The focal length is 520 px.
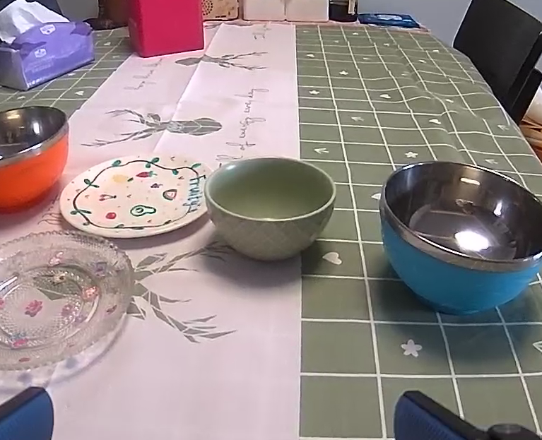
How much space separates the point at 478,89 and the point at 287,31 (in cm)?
42.8

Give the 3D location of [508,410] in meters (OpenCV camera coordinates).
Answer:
(0.149, 0.113, 0.288)

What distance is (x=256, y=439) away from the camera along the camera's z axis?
272 millimetres

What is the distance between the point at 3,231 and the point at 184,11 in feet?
1.882

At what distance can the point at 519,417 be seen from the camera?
28.4cm

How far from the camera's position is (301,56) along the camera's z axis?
878 millimetres

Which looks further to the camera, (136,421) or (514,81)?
(514,81)

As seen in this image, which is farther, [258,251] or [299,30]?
[299,30]

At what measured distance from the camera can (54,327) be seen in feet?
1.108

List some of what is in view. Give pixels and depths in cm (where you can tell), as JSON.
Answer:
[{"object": "orange steel-lined bowl", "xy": [7, 154]}, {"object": "white painted plate", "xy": [133, 194], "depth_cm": 47.7}, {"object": "blue steel-lined bowl", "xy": [467, 234], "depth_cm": 37.6}, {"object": "green ceramic bowl", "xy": [271, 205]}]

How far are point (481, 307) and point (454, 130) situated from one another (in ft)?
1.159

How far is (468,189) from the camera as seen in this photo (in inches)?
15.43

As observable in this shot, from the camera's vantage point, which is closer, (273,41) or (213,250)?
(213,250)

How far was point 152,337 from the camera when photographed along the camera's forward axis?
33.5cm

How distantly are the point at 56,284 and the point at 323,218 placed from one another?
0.205 metres

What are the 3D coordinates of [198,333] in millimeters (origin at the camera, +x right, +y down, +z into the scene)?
(-47, 74, 340)

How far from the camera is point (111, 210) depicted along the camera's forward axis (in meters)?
0.457

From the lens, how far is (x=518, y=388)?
30.2 centimetres
